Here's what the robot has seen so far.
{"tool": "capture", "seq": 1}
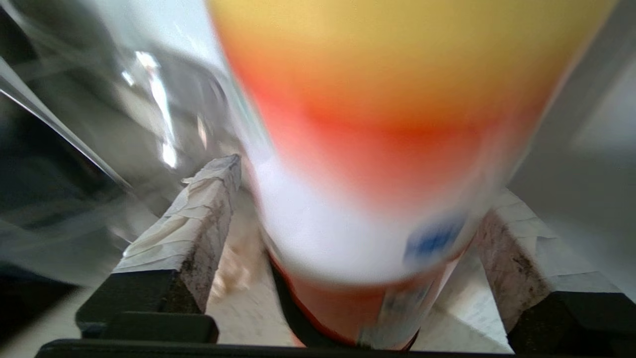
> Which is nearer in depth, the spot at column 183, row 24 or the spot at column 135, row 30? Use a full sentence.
Of the spot at column 183, row 24 and the spot at column 135, row 30, the shallower in depth is the spot at column 183, row 24.
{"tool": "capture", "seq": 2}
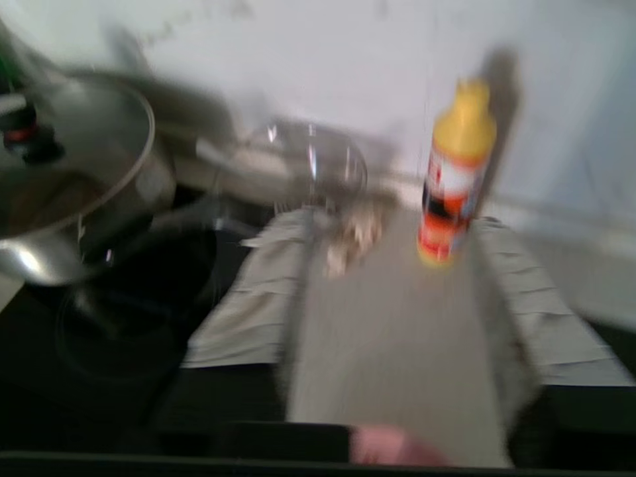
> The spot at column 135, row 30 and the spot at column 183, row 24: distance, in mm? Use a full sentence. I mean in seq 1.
The distance separating the spot at column 135, row 30 and the spot at column 183, row 24 is roughly 67 mm.
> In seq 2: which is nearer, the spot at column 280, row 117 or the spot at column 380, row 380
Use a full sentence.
Of the spot at column 280, row 117 and the spot at column 380, row 380, the shallower in depth is the spot at column 380, row 380.
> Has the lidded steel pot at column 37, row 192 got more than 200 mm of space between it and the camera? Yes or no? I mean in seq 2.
Yes.
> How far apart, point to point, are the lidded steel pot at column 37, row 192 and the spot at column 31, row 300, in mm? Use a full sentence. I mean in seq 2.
The lidded steel pot at column 37, row 192 and the spot at column 31, row 300 are 125 mm apart.
